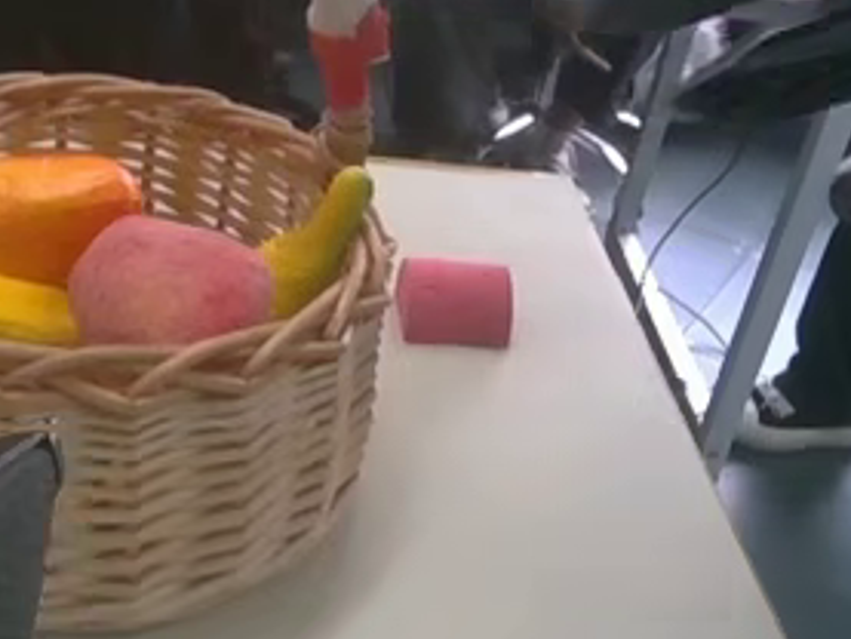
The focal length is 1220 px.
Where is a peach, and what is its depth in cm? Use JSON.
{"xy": [158, 281], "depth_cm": 35.6}
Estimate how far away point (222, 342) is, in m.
0.316
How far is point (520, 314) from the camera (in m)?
0.572
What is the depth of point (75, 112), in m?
0.473
